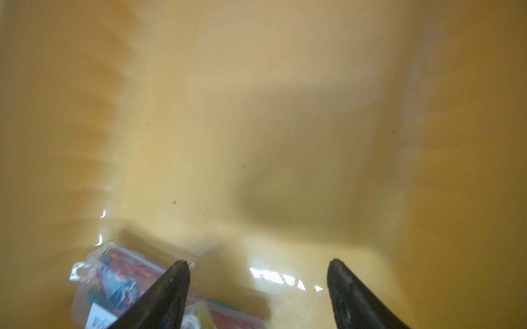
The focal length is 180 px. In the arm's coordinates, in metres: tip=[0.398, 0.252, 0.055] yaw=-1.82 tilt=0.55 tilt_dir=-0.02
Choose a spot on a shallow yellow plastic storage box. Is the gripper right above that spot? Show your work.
Shallow yellow plastic storage box: at (280, 136)
Going straight down, the gripper lands at: (266, 243)
Error right in the picture: about 0.011 m
Error up in the picture: about 0.072 m
Picture right, in the arm's axes = (cos(yaw), sin(yaw)) = (cos(-1.82), sin(-1.82)) = (-0.247, -0.969)
Picture up, in the arm's axes = (-sin(yaw), cos(yaw)) = (0.969, -0.247)
Move = error right * picture right + error up * picture up = 0.011 * (-0.247, -0.969) + 0.072 * (0.969, -0.247) = (0.067, -0.028) m
Goal = tip + move = (0.398, 0.252) + (0.067, -0.028) = (0.465, 0.224) m
Distance to move = sqrt(0.067^2 + (-0.028)^2) = 0.073 m
Lined up (within 0.02 m)? 0.073 >= 0.02, so no
